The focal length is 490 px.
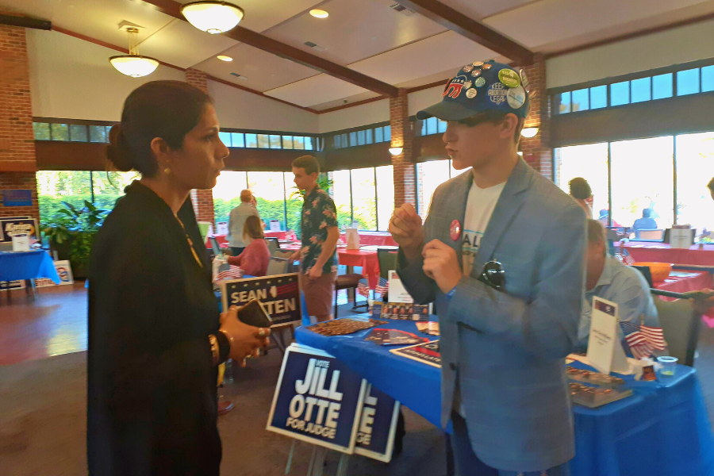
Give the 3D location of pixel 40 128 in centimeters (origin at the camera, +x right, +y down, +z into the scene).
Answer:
(-623, -216, 963)

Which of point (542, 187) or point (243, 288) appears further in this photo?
point (243, 288)

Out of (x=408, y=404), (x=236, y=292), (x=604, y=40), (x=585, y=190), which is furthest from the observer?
(x=604, y=40)

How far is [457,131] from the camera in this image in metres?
1.20

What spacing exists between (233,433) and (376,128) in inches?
404

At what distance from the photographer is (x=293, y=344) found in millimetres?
2568

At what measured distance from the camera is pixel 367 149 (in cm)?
1262

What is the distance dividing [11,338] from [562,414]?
241 inches

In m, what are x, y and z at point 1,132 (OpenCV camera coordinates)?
(-6.43, -1.91, 8.86)

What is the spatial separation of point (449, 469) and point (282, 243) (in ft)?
23.1

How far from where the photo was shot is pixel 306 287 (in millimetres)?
3553

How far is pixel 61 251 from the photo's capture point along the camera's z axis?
9.61 metres

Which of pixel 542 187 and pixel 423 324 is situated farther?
pixel 423 324

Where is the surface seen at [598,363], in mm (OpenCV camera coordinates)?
(715, 372, 1452)

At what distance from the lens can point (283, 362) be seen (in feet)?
8.30

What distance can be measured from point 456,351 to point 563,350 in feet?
0.82

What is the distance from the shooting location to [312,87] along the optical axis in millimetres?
11539

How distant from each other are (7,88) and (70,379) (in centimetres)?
736

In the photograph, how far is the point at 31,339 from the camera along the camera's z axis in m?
5.39

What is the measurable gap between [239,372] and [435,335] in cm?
247

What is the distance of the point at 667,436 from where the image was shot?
153 cm

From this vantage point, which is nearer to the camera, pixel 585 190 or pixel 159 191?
pixel 159 191

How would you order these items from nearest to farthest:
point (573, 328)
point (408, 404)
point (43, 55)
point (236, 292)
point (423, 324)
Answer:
point (573, 328), point (408, 404), point (423, 324), point (236, 292), point (43, 55)
